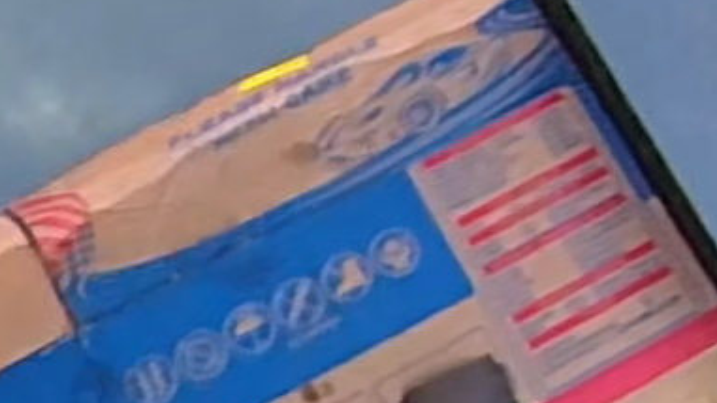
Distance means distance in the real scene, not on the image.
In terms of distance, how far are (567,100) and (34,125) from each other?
1.180m

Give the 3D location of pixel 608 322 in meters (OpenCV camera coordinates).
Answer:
(0.172, 0.083, 0.976)

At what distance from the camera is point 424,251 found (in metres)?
1.005

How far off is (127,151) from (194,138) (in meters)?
0.048

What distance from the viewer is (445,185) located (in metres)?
1.016

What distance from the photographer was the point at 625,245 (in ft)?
3.255

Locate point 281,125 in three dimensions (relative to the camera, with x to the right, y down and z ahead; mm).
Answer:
(-55, -54, 1034)

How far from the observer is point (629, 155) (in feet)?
3.351

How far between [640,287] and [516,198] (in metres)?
0.107

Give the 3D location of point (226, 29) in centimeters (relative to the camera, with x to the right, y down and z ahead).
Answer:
(-18.2, -23.9, 203.0)

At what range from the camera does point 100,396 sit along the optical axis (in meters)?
0.972

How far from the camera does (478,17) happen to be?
3.440ft

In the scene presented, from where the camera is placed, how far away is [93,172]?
3.360 ft

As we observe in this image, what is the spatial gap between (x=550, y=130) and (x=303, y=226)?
0.613ft

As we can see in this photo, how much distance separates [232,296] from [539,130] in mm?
244

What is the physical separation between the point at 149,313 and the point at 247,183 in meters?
0.113

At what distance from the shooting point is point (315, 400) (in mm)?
968

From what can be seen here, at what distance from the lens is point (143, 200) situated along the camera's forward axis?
3.323 ft
